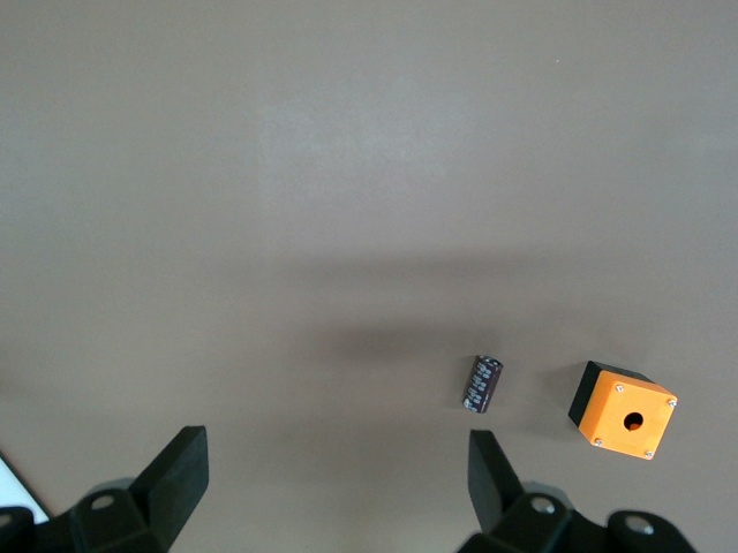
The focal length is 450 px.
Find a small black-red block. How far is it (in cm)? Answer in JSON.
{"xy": [483, 384], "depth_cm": 51.8}
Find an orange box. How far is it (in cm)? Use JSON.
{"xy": [624, 413], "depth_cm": 48.2}
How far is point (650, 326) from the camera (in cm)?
52.7
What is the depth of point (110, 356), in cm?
54.8
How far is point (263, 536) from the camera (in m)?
0.59
